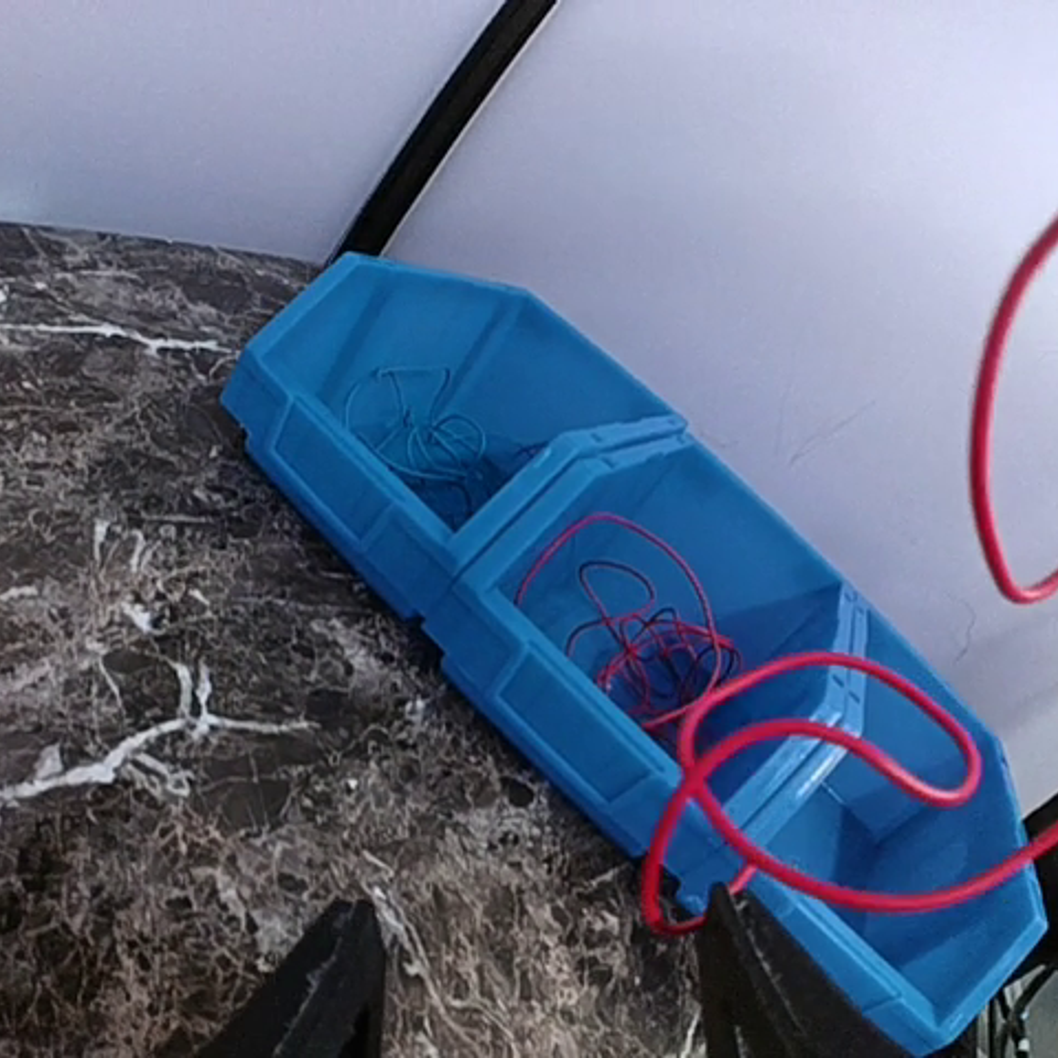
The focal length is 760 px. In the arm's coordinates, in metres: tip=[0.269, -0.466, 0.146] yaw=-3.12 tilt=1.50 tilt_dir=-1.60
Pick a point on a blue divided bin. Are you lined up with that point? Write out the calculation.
Blue divided bin: pixel (973, 957)
Where the gripper would land if lowered vertically: below the picture
Offset right in the picture ≈ 0.287 m
Offset up in the picture ≈ 0.088 m
Picture right, in the arm's axes = (cos(yaw), sin(yaw)) = (cos(-3.12), sin(-3.12)) = (-1.000, -0.022)
Picture up, in the arm's axes = (-sin(yaw), cos(yaw)) = (0.022, -1.000)
Move = offset right * picture right + offset up * picture up = 0.287 * (-1.000, -0.022) + 0.088 * (0.022, -1.000) = (-0.285, -0.094) m
Goal = tip + move = (0.269, -0.466) + (-0.285, -0.094) = (-0.016, -0.560) m
Distance to move = sqrt((-0.285)^2 + (-0.094)^2) = 0.300 m
Lined up (within 0.02 m)? 0.300 >= 0.02, so no
